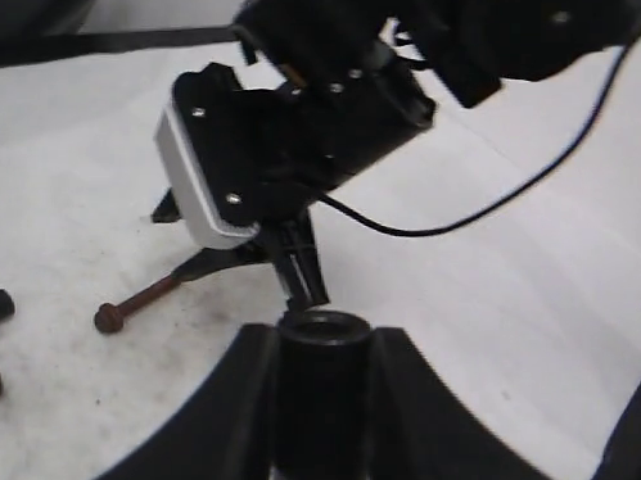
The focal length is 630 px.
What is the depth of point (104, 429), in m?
0.343
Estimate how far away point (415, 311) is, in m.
0.499
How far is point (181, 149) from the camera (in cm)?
27.7
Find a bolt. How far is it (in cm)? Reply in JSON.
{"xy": [111, 317], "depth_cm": 38.1}
